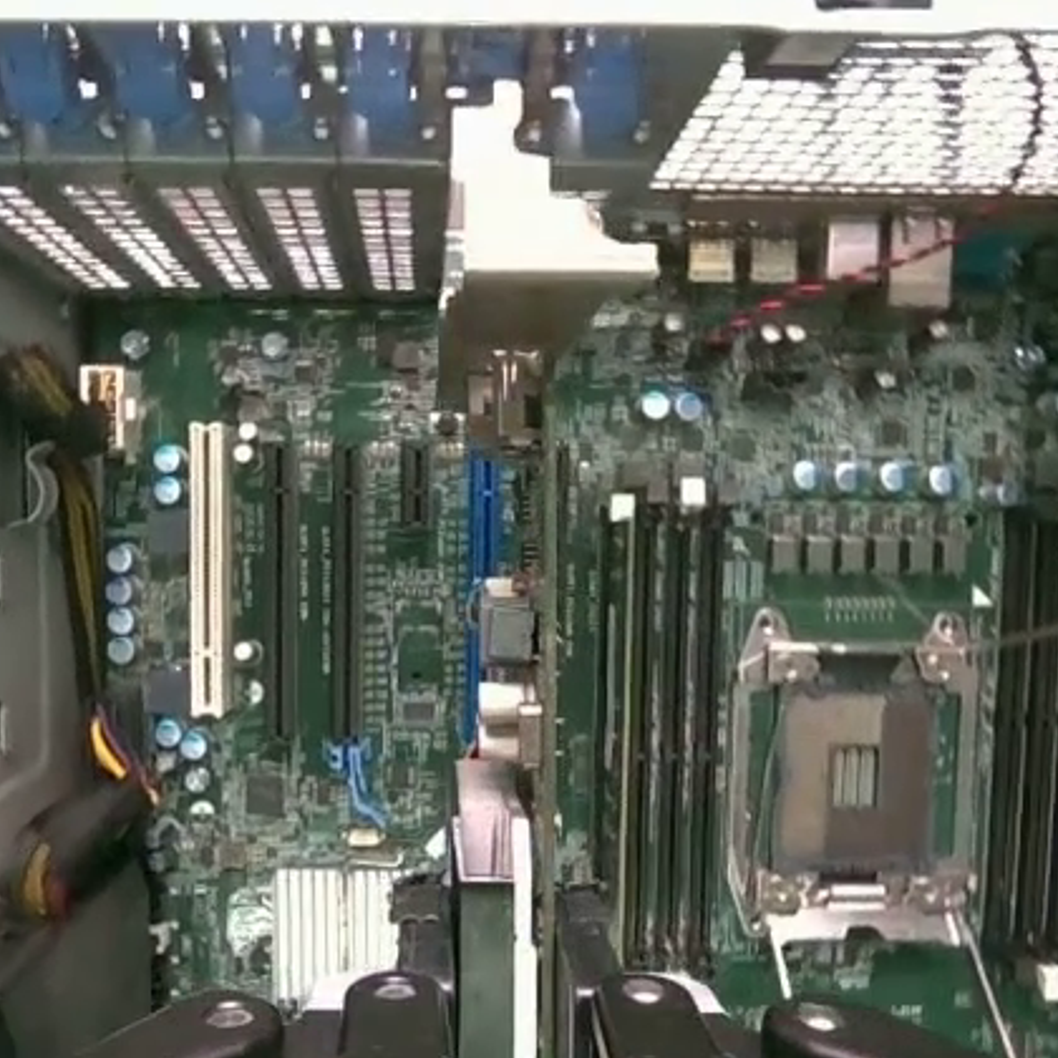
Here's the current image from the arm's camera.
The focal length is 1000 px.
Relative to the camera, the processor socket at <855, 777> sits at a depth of 306 mm.
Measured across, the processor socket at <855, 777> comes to 77 mm.
